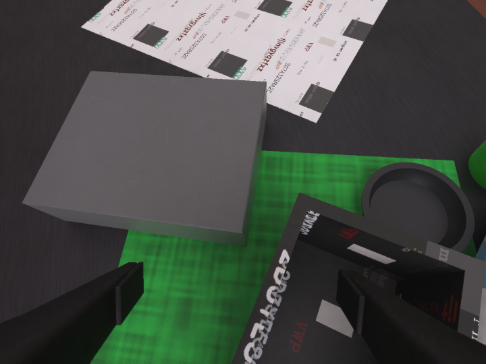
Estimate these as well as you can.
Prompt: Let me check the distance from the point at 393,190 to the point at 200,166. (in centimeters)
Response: 14.2

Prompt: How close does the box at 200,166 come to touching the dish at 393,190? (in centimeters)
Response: 7.5

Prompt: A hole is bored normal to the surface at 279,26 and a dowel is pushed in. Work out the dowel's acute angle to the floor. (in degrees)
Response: 90

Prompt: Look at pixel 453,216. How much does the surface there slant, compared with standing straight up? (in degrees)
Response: 28

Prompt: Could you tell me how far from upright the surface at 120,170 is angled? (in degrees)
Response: 90

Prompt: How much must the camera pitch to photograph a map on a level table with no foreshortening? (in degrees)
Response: 25

